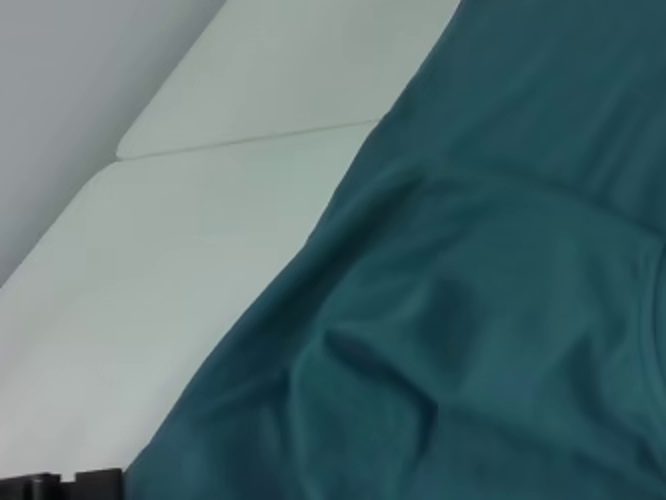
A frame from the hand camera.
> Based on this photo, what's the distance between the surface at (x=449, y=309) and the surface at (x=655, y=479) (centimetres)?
Approximately 14.5 centimeters.
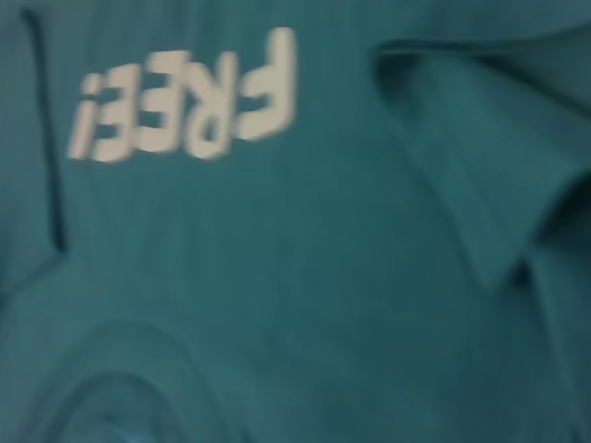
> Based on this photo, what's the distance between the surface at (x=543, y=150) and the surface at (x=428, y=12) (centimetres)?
Approximately 7.2 centimeters.
